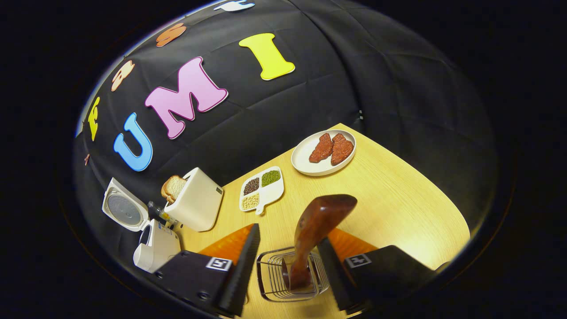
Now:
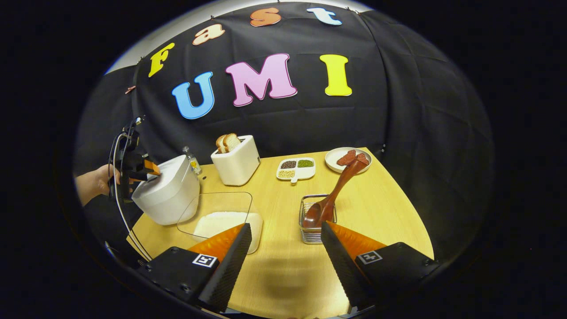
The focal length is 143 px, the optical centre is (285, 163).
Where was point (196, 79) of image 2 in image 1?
[125, 127]
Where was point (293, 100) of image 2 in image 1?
[228, 103]
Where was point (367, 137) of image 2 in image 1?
[336, 109]
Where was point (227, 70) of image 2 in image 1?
[146, 103]
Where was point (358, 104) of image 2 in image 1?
[308, 77]
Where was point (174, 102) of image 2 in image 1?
[121, 159]
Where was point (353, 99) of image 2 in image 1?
[299, 73]
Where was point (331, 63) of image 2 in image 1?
[255, 45]
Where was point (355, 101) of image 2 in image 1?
[303, 75]
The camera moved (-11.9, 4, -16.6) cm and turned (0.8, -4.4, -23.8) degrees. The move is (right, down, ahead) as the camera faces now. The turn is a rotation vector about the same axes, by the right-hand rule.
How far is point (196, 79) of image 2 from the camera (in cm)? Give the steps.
Same point in image 1: (125, 127)
Lens distortion: too large to triangulate
Depth by eye ≈ 58.7 cm
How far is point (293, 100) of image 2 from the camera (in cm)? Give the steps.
Same point in image 1: (228, 103)
Lens distortion: too large to triangulate
Depth by eye ≈ 69.9 cm
